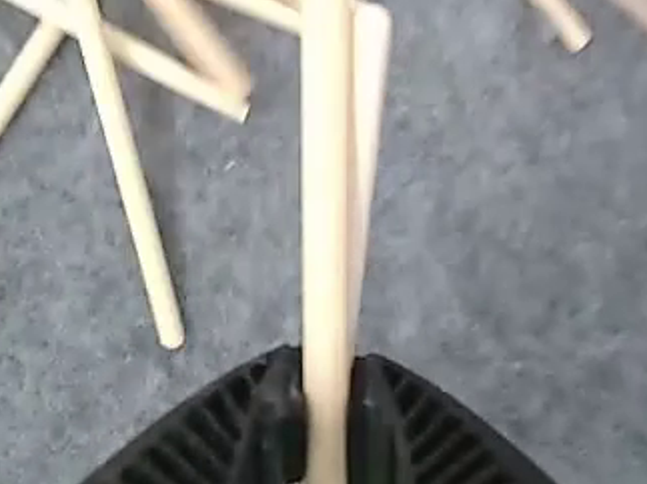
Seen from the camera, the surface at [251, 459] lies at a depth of 4.4 inches.
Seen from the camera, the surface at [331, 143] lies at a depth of 5.0 inches.
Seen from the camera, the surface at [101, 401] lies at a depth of 8.8 inches.
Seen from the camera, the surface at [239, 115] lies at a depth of 8.7 inches.
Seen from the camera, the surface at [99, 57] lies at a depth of 8.3 inches.
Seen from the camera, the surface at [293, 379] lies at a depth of 5.0 inches.
